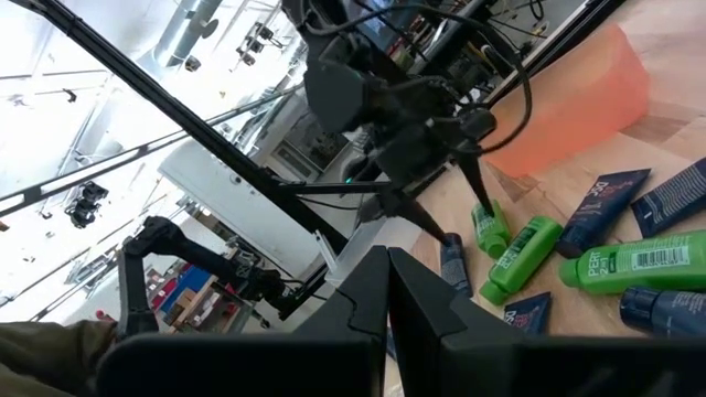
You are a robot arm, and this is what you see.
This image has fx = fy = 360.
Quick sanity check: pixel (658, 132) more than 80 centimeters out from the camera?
No
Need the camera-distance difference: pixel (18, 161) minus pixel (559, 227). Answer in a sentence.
The extra depth of pixel (18, 161) over pixel (559, 227) is 279.1 centimeters.
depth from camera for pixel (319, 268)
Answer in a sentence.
Along the camera's viewing axis, pixel (319, 268) is 95.1 centimeters out.
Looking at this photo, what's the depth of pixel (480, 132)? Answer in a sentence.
The depth of pixel (480, 132) is 36.1 centimeters.
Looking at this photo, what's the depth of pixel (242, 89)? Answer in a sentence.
From the viewpoint of this photo, pixel (242, 89) is 509.3 centimeters away.
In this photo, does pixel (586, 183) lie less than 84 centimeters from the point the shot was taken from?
Yes
